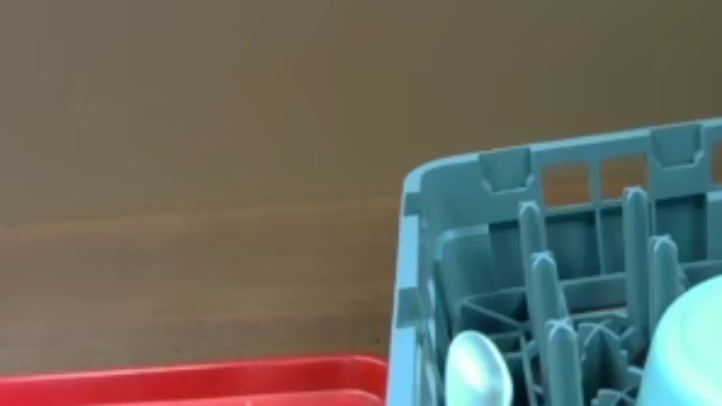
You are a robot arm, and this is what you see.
Q: camera to the spot at pixel (x=499, y=117) distance pls
Use cm. Digits only.
A: 61.1
Q: Tell me how far it is between the spot at pixel (x=499, y=117) and the spot at pixel (x=181, y=166). Use cm. Digits only.
A: 27.2
Q: is the spot at pixel (x=190, y=37) nearer to camera compared to the spot at pixel (x=489, y=166)
Return a boolean.
A: False
Q: is the spot at pixel (x=669, y=71) further away than 120 centimeters from cam
Return a boolean.
A: False
Q: How far off is the spot at pixel (x=181, y=166) from whoever took this picture? Use cm. Digits only.
A: 69.2
Q: Let me know the depth of the spot at pixel (x=336, y=10). Use cm. Digits only.
A: 60.5
Q: Tell me how far into the scene the spot at pixel (x=237, y=79) sits, measured from the camera. Use cm. Digits only.
A: 64.7
Q: Estimate the real-world distance between the spot at pixel (x=336, y=10) and the spot at pixel (x=669, y=71). Use cm. Digits only.
A: 25.6
